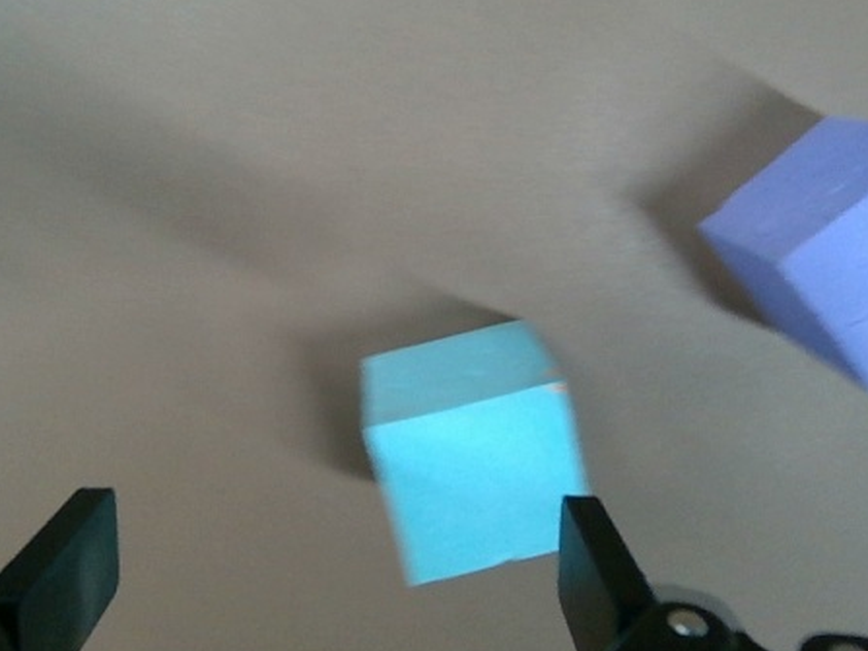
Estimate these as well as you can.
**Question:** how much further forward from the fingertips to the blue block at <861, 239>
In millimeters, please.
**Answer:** 62 mm or so.

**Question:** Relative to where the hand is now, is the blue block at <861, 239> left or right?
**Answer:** Looks like right.

